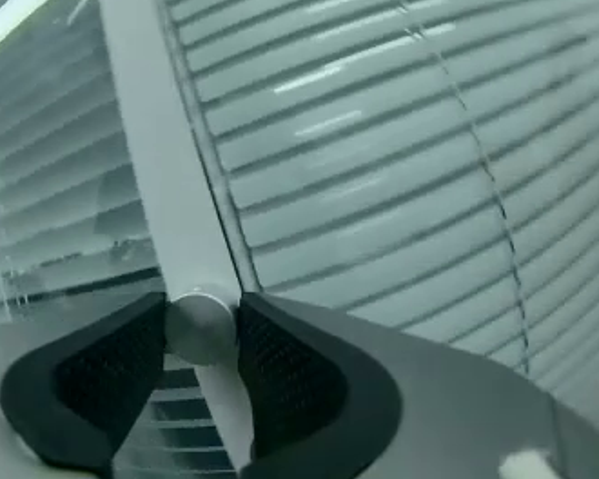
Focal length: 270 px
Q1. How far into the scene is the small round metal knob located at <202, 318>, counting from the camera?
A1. 116 millimetres

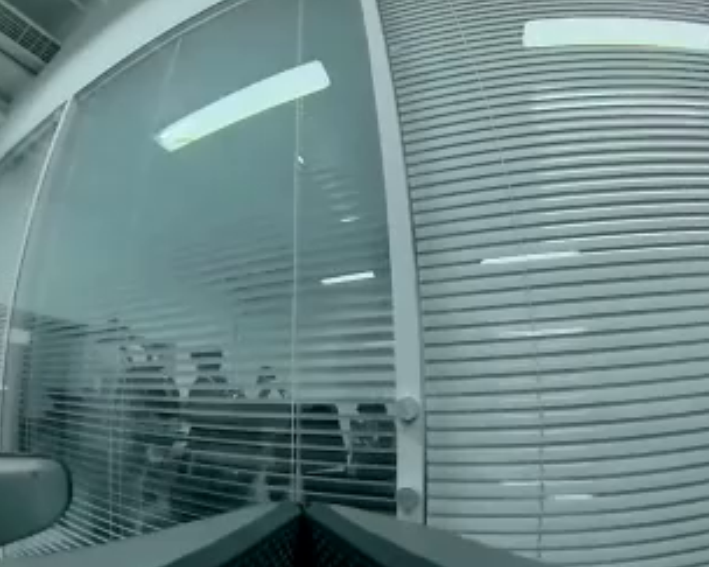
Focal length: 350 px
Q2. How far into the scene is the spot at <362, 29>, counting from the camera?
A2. 662 millimetres

